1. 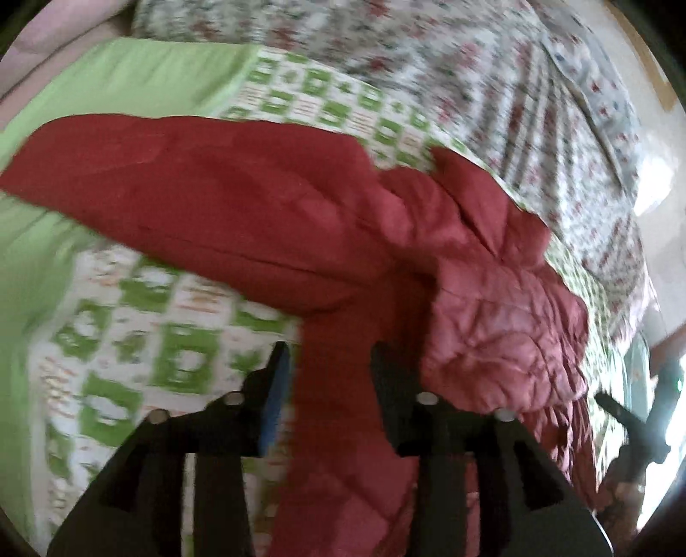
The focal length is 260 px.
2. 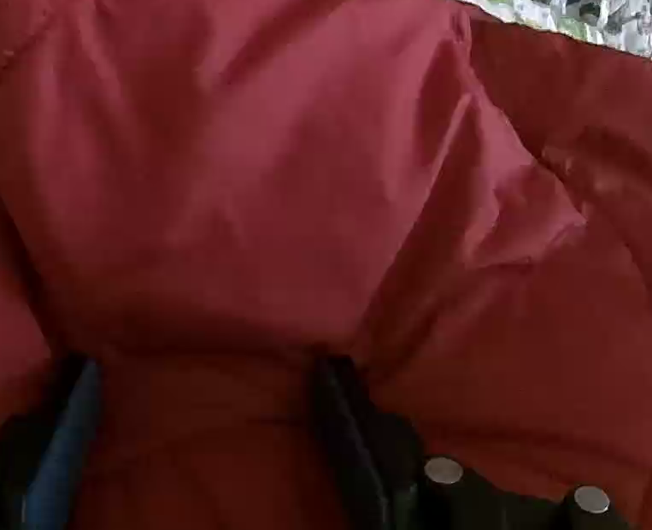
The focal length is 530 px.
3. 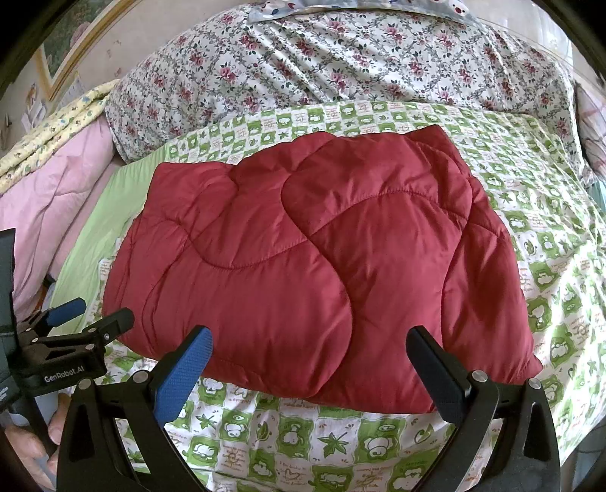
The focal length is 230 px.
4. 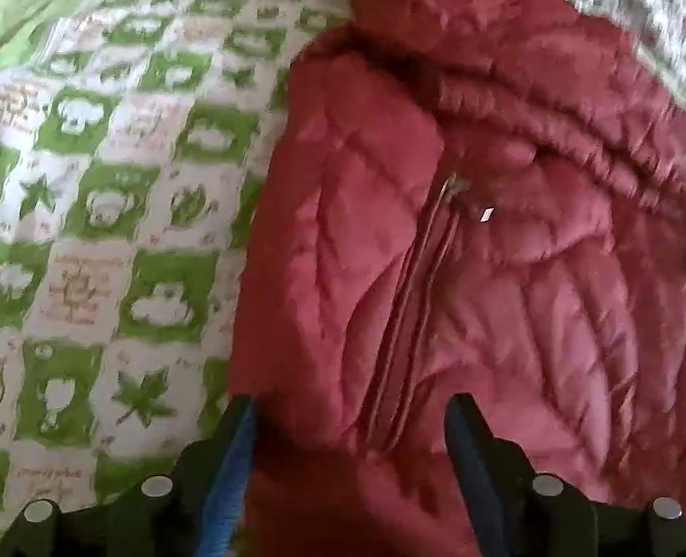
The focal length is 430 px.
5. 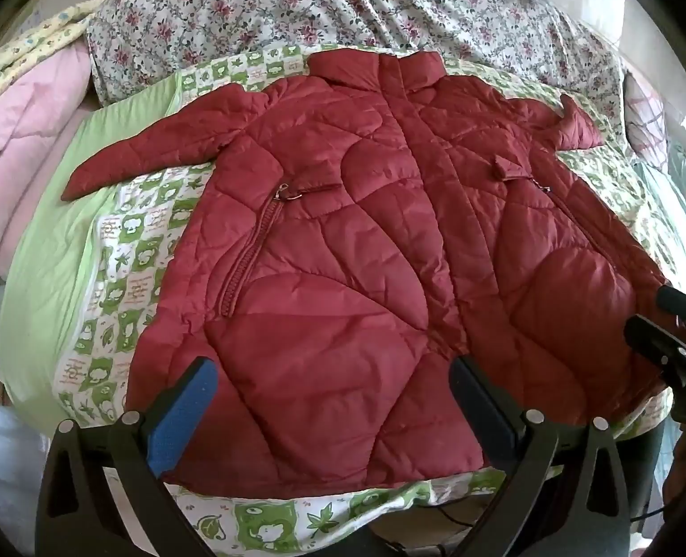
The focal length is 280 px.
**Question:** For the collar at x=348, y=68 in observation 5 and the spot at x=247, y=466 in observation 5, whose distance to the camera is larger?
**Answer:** The collar at x=348, y=68 in observation 5

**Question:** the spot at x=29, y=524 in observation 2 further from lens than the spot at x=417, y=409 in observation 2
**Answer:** No

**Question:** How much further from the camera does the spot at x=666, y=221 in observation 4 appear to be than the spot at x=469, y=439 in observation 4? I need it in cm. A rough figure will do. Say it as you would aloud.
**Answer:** Twenty centimetres

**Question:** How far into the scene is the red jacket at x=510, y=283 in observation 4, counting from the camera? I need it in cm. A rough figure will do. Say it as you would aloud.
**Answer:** Twenty centimetres

